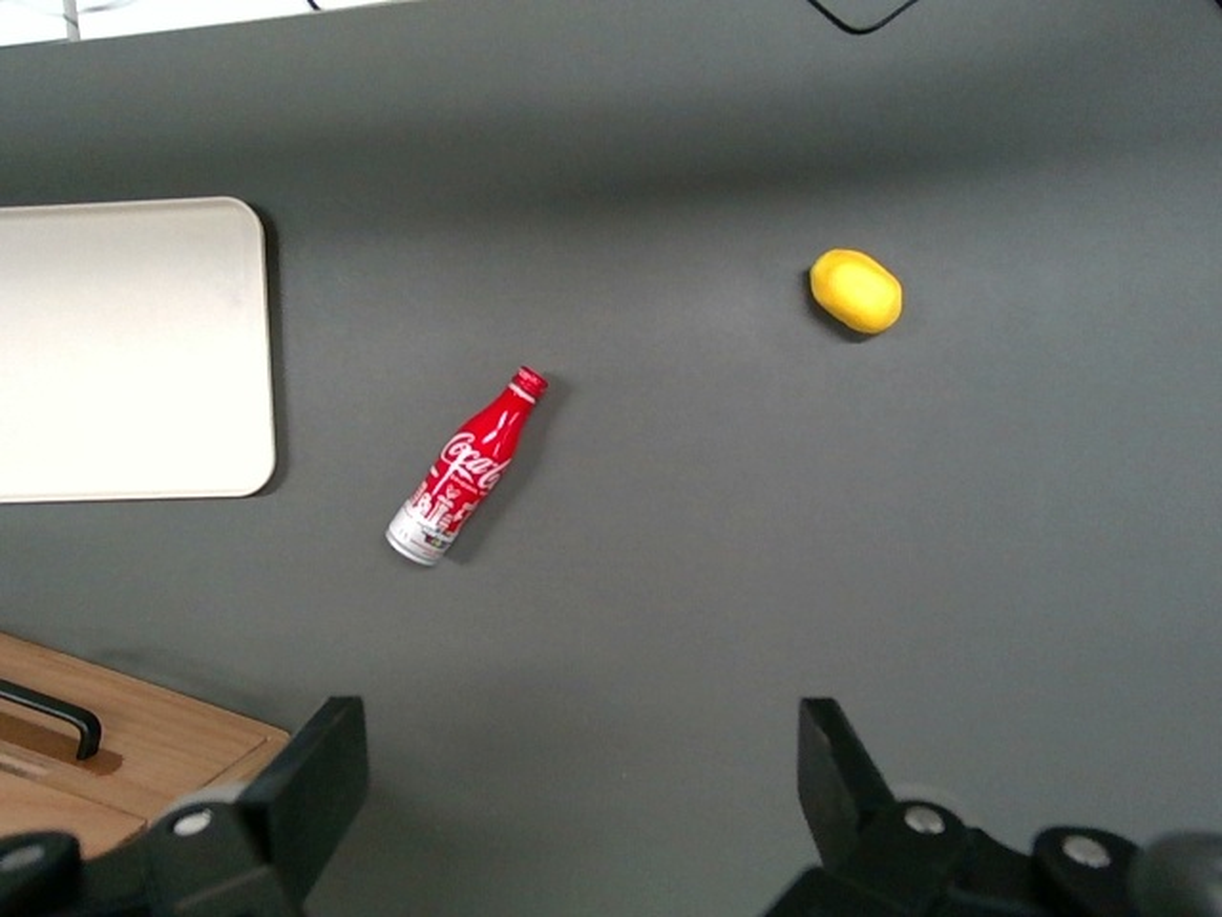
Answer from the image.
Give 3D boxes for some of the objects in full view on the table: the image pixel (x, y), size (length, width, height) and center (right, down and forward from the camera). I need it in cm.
yellow lemon: [850, 285], [8.2, 5.5, 3.8], [21.0, -14.4, 63.2] cm

